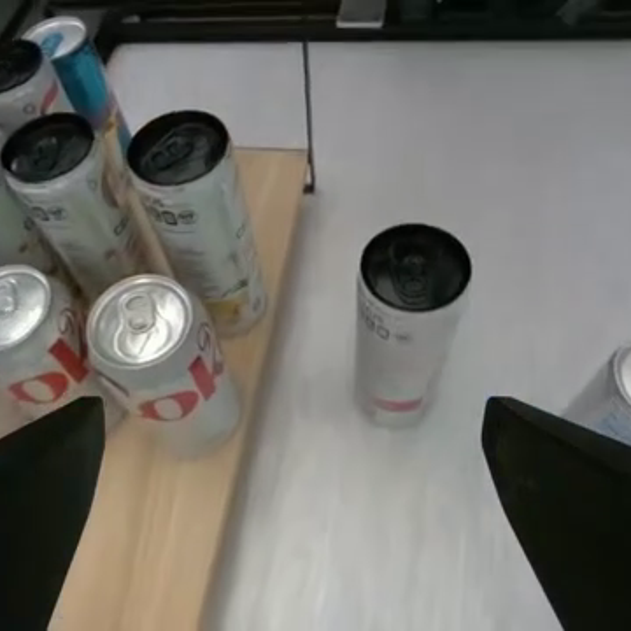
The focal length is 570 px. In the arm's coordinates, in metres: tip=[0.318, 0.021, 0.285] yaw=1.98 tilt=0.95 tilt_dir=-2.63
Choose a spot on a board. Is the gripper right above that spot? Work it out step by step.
Board: at (232, 440)
Where the gripper would land: (322, 611)
Gap right in the image ~ -0.049 m
Gap up in the image ~ 0.094 m
Image right, in the arm's axes = (cos(yaw), sin(yaw)) = (cos(1.98), sin(1.98)) = (-0.398, 0.917)
Image up, in the arm's axes = (-sin(yaw), cos(yaw)) = (-0.917, -0.398)
Move = gap right * image right + gap up * image up = -0.049 * (-0.398, 0.917) + 0.094 * (-0.917, -0.398) = (-0.067, -0.082) m
Target = tip + move = (0.318, 0.021) + (-0.067, -0.082) = (0.251, -0.061) m
Length of the move = sqrt((-0.067)**2 + (-0.082)**2) = 0.106 m
Lined up (within 0.02 m)? 0.106 >= 0.02, so no
